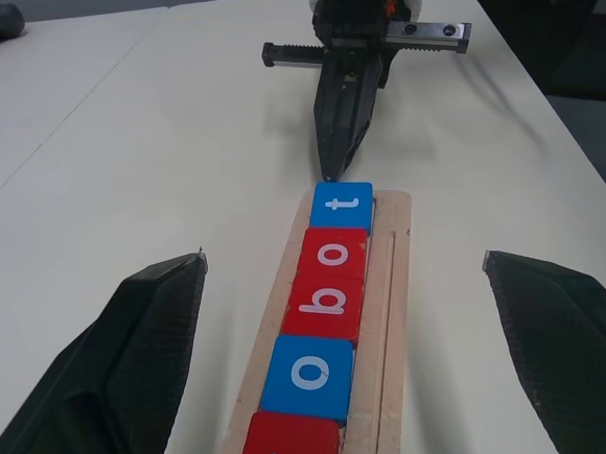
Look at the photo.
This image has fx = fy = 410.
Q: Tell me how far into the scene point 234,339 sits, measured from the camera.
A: 0.171 metres
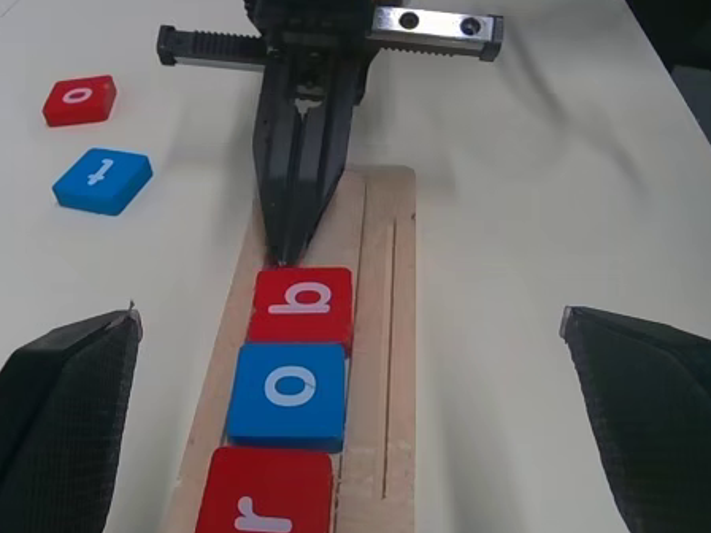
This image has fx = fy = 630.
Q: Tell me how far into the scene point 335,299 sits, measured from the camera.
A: 0.179 metres
